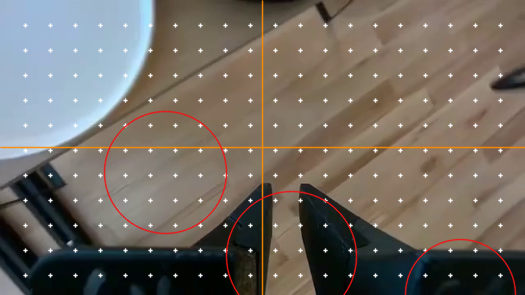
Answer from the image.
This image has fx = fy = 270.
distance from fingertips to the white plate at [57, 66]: 17 centimetres.
